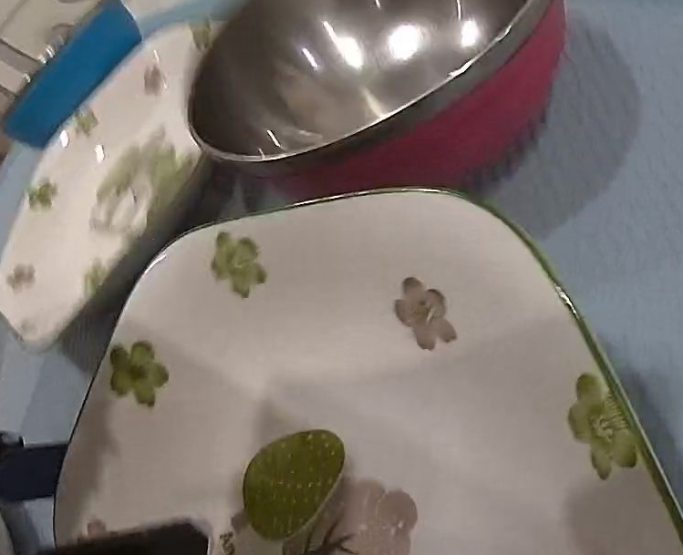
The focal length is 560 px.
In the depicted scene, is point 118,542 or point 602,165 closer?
point 118,542

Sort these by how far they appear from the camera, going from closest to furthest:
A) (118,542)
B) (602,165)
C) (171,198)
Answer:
(118,542), (602,165), (171,198)

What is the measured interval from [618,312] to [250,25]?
16.9 cm

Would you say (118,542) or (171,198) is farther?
(171,198)

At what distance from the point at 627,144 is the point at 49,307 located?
0.266 metres

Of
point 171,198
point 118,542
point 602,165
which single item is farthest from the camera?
point 171,198

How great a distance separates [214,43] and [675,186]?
16.8 cm

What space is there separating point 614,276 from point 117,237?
234mm

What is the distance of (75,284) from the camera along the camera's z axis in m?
0.281

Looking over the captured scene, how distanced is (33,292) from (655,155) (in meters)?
0.296

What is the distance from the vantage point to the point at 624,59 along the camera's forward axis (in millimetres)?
178

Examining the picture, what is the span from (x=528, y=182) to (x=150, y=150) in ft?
0.694

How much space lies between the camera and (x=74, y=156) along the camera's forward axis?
1.086ft

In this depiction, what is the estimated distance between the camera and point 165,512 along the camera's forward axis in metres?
0.153

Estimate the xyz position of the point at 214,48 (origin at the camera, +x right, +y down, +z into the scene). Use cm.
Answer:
(-5.2, -8.8, 20.2)

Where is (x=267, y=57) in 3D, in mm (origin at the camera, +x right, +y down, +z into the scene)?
(-32, -86, 209)

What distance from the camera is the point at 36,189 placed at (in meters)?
0.324

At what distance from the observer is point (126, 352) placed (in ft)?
0.536

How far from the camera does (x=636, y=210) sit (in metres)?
0.149

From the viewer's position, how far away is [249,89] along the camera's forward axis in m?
0.205

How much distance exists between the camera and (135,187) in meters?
0.290

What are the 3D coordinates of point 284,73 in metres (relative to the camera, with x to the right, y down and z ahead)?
(-0.025, -0.079, 0.209)
